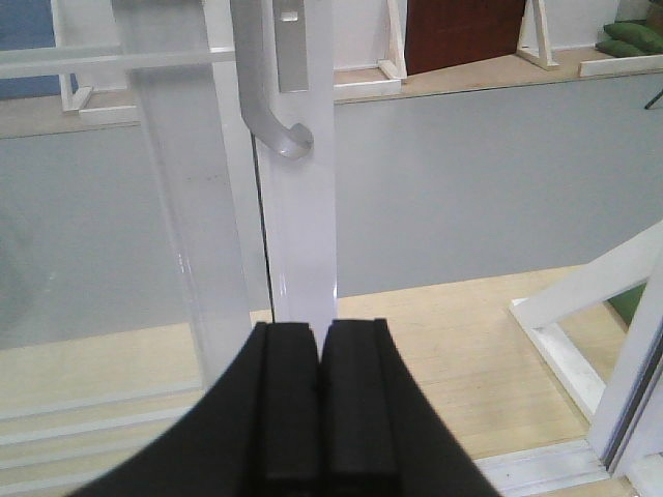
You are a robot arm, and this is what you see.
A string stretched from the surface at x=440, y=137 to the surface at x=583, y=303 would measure 1420 mm.
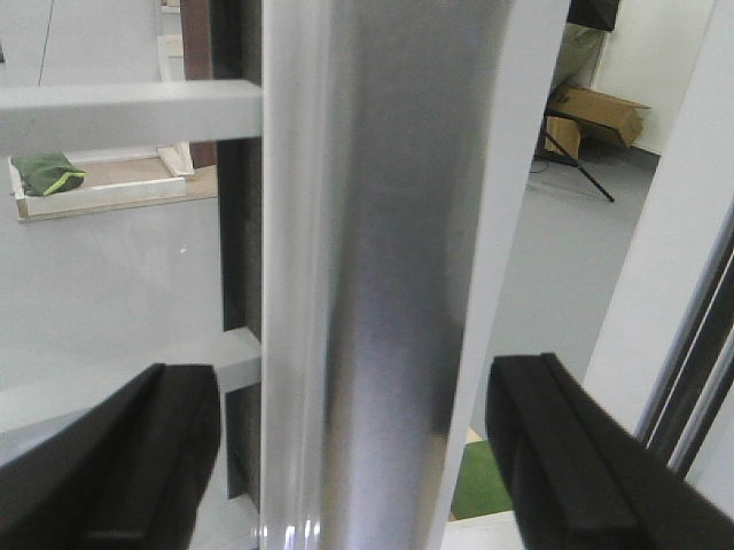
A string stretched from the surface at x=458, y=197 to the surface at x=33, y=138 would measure 83 mm.
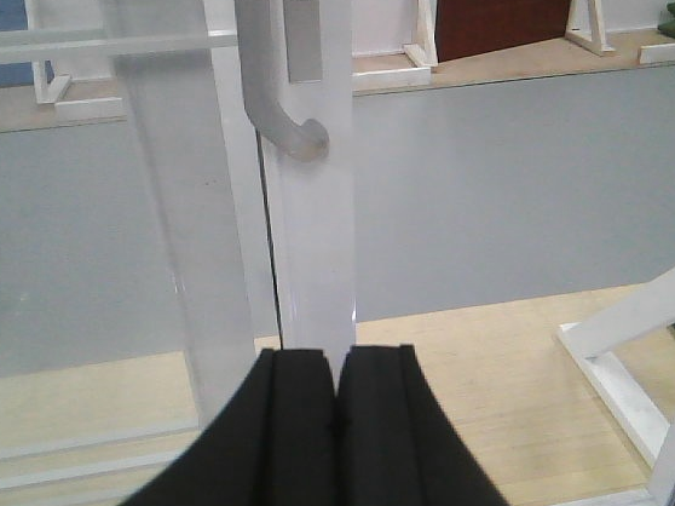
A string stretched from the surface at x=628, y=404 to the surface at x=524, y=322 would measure 296 mm.
